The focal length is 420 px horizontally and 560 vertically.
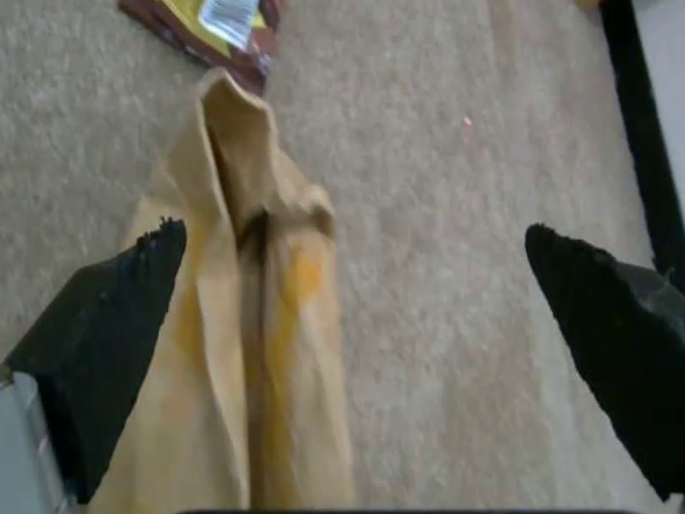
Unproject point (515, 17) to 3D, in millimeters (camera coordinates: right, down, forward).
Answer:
(212, -220, 518)

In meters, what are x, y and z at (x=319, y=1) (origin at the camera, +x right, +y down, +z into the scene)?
(-0.017, -0.138, 0.298)

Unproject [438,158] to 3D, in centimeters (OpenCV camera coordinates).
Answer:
(8.0, -6.2, 35.6)

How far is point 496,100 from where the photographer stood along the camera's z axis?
1.459 ft

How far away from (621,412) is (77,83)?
0.736 ft

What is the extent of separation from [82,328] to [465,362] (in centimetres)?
29.2

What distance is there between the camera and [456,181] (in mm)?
368

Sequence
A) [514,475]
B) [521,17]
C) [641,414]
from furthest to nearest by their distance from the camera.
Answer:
[521,17], [514,475], [641,414]

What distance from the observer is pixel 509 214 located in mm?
417

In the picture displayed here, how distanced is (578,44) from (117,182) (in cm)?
68.8

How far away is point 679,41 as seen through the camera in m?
0.681

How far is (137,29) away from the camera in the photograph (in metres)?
0.211

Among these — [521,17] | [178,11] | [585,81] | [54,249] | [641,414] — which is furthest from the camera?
[585,81]

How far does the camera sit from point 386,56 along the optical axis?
1.105 ft

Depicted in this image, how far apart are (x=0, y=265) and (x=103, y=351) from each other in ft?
0.380

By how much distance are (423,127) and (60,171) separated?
0.263 meters

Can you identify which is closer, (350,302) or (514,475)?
(350,302)

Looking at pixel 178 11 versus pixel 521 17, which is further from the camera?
pixel 521 17

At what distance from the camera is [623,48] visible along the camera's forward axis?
735 mm

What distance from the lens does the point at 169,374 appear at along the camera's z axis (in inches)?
6.94

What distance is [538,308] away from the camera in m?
0.415

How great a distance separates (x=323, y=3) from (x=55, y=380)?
0.922ft

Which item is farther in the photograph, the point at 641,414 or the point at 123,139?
the point at 123,139
